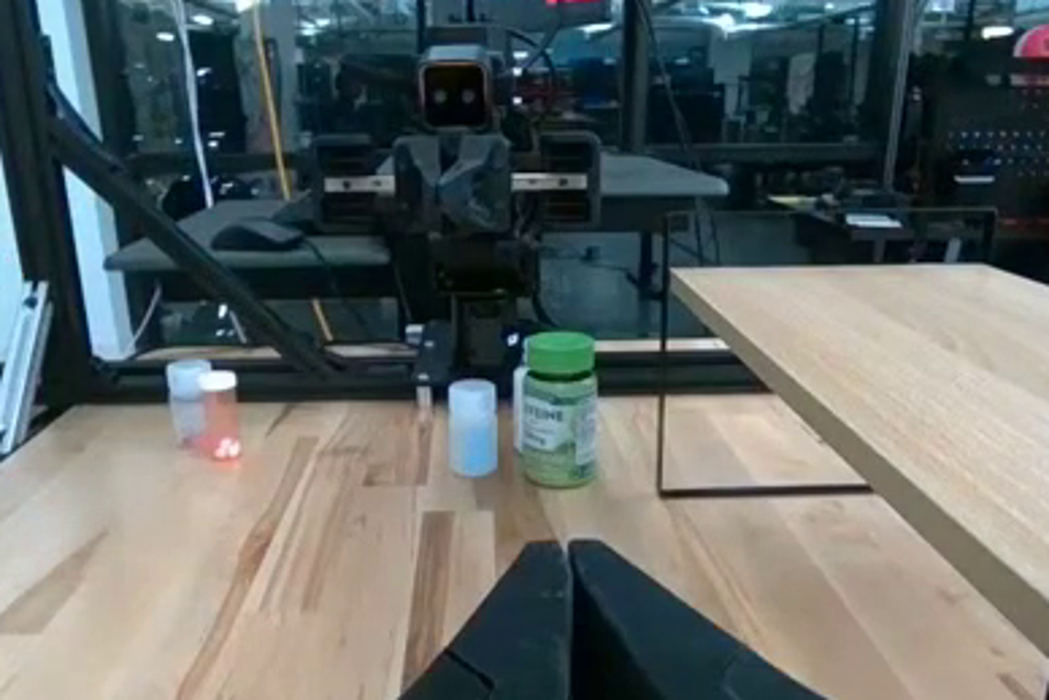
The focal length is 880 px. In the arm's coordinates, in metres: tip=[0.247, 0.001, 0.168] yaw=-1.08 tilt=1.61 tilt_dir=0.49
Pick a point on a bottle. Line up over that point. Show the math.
Bottle: pixel (563, 352)
Where the gripper would land: below the picture
Error right in the picture ≈ 0.036 m
Error up in the picture ≈ 0.439 m
Picture right, in the arm's axes = (cos(yaw), sin(yaw)) = (cos(-1.08), sin(-1.08)) = (0.471, -0.882)
Picture up, in the arm's axes = (-sin(yaw), cos(yaw)) = (0.882, 0.471)
Move = error right · picture right + error up · picture up = 0.036 · (0.471, -0.882) + 0.439 · (0.882, 0.471) = (0.404, 0.175) m
Target = tip + move = (0.247, 0.001) + (0.404, 0.175) = (0.651, 0.176) m
Length of the move = √(0.404² + 0.175²) = 0.440 m
Lined up before moving (within 0.02 m)? 0.440 ≥ 0.02, so no
